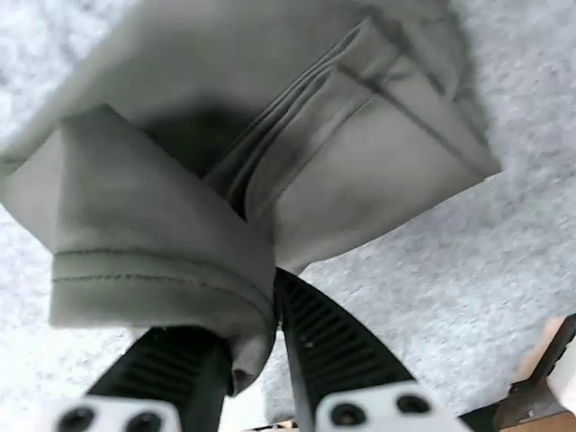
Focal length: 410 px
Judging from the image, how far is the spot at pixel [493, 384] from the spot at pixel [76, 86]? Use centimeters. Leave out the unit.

29.9

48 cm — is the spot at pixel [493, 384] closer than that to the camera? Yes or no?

yes

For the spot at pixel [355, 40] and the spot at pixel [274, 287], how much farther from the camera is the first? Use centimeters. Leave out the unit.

4.0

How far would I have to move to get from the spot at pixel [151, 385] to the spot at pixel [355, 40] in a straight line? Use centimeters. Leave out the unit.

14.0

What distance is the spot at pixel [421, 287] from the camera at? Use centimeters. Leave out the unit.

23.2

